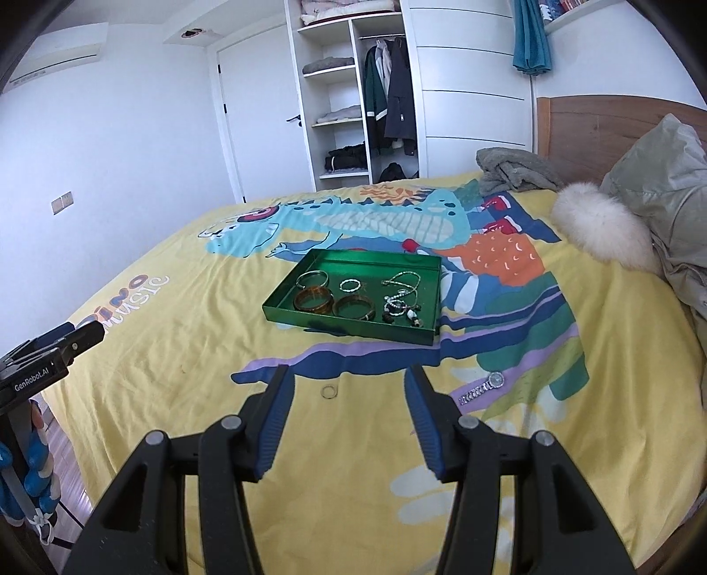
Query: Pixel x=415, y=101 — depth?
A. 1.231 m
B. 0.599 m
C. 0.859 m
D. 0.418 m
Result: A
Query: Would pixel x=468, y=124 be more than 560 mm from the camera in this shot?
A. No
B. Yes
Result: B
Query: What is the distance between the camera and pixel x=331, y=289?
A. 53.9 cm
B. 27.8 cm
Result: A
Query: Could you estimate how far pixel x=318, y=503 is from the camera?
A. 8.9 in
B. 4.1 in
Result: A
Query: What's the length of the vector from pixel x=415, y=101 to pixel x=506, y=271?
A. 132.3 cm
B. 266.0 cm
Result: A
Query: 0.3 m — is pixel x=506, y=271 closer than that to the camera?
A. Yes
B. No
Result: B
